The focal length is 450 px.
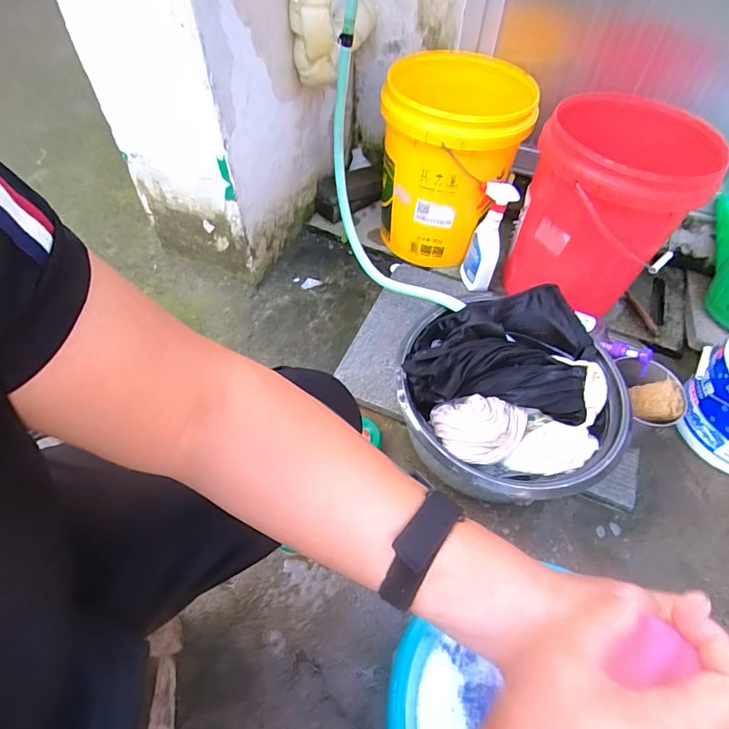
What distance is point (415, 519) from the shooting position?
0.880 ft

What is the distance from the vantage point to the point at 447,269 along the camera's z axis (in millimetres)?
1125

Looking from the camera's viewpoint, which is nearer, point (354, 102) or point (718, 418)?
point (718, 418)

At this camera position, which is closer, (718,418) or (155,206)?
(718,418)

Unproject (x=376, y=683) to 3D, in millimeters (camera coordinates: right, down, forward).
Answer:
(18, 463, 652)

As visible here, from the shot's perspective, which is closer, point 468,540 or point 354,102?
point 468,540

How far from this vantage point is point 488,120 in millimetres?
827

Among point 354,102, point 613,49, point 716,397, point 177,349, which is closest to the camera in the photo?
point 177,349

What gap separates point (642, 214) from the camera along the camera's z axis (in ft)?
2.559

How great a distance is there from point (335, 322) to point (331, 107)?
49.4 centimetres

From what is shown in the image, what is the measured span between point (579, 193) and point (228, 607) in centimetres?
93.0

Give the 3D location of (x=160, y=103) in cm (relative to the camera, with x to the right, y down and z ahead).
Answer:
(-35.5, -45.4, 78.2)

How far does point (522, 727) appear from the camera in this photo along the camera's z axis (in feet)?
0.699

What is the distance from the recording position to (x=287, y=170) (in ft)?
3.261

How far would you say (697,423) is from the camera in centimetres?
88.9

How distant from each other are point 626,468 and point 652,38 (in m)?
0.873

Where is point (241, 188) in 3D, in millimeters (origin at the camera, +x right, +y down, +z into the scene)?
(-239, -342, 876)

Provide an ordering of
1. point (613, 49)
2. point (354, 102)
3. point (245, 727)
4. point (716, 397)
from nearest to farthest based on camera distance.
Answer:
point (245, 727), point (716, 397), point (613, 49), point (354, 102)

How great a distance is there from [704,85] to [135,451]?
1.292 metres

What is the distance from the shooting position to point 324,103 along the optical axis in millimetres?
1010

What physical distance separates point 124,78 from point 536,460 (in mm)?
933

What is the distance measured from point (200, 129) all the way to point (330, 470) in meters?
0.751

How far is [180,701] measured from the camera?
2.141ft
